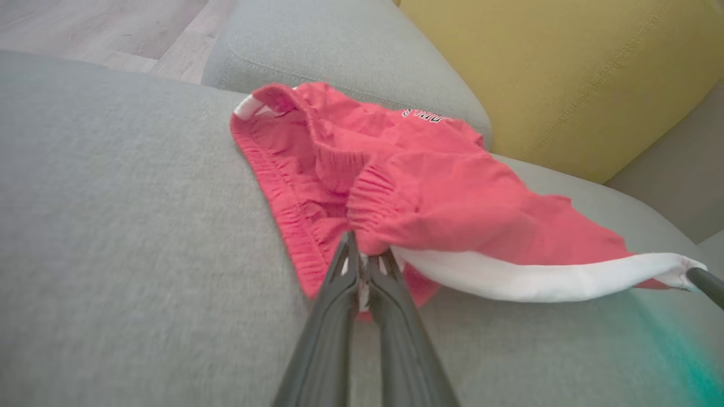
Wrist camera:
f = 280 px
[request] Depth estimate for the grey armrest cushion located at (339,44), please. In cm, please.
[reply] 48.7
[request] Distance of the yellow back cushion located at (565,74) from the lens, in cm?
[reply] 49.8
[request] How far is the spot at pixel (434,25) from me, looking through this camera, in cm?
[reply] 92.9
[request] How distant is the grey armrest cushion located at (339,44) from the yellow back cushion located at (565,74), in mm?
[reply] 420
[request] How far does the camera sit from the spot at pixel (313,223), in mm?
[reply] 165
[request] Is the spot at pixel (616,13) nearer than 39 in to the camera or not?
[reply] yes
